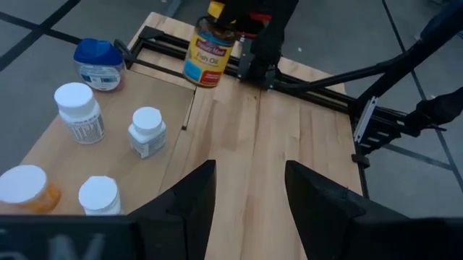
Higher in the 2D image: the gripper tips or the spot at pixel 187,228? the gripper tips
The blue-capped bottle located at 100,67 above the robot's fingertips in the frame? yes
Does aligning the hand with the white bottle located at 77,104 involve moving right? no
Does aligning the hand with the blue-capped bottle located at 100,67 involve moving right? no
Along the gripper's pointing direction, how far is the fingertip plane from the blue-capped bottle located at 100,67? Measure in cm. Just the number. 29
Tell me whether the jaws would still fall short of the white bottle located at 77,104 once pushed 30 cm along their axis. no
